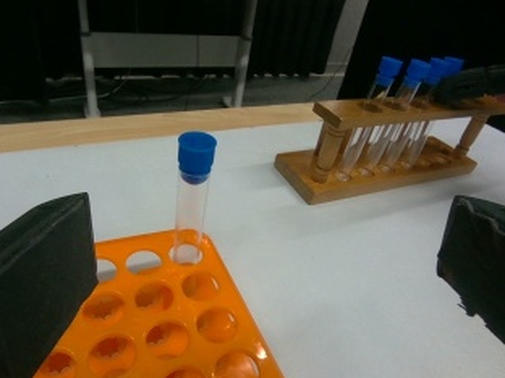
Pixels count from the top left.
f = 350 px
Relative to the blue-capped tube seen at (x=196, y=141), is the wooden rack seen at (x=305, y=167) on the left or the right in the image? Answer: Right.
Destination is the blue-capped tube. Moving the wooden rack seen at (x=305, y=167) there: closer to the camera or farther from the camera? Answer: Closer.
Based on the image, is the blue-capped tube less than 0.03 meters across? Yes or no? Answer: Yes.
